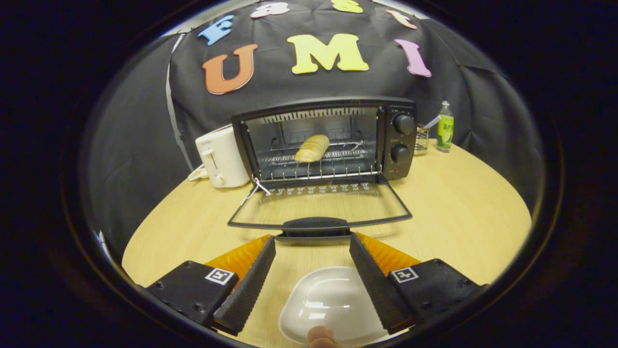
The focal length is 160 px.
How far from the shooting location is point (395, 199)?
256mm

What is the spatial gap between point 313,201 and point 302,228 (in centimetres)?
11.0

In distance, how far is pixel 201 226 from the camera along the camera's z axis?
0.237 m

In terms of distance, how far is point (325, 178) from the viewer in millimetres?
302

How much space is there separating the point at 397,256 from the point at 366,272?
26 millimetres

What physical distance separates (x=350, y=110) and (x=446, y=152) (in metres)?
0.453

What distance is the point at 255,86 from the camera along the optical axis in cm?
54.4

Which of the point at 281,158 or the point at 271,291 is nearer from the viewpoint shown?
the point at 271,291

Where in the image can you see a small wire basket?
(422, 139)

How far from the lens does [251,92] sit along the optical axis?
555mm

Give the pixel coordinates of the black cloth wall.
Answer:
[135, 159]

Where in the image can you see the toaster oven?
(323, 140)

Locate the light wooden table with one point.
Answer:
(463,212)

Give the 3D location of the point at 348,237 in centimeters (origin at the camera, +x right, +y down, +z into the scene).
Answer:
(4.2, 7.7, 17.3)

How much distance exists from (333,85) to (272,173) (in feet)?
1.723

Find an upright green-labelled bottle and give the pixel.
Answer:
[445, 126]

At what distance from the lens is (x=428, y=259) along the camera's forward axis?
139 mm

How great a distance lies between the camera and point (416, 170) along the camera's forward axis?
0.335 metres

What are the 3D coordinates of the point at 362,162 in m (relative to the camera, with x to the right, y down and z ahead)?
(0.104, -0.044, 0.316)

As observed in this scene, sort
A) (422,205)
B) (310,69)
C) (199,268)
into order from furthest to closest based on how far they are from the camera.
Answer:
(310,69)
(422,205)
(199,268)

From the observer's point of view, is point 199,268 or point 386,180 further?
point 386,180

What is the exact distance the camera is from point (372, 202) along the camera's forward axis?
25.8 cm
